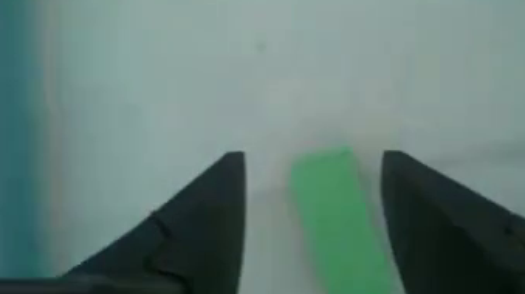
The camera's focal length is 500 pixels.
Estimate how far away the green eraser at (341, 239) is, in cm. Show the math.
Real size ≈ 2.2 cm
Endpoints: (307, 250), (375, 229)
Size in the image = √((375 − 307)² + (250 − 229)²) = 71 px
Depth = focal length × real size ÷ size in the image = 500 × 2.2 ÷ 71 = 15.5 cm
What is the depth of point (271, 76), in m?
0.168
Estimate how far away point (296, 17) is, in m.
0.171
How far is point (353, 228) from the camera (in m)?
0.151
